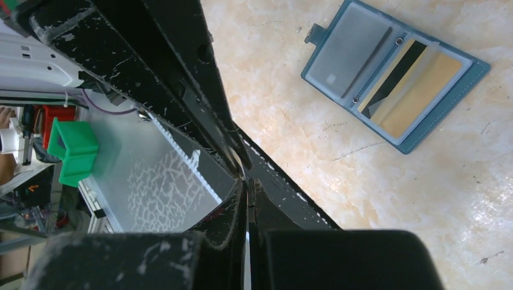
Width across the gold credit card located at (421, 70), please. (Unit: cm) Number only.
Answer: 5.4
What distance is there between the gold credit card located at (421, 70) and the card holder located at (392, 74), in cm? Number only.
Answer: 2.6
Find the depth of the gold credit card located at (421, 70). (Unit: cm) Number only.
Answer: 24.7
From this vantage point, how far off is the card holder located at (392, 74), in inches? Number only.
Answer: 10.4
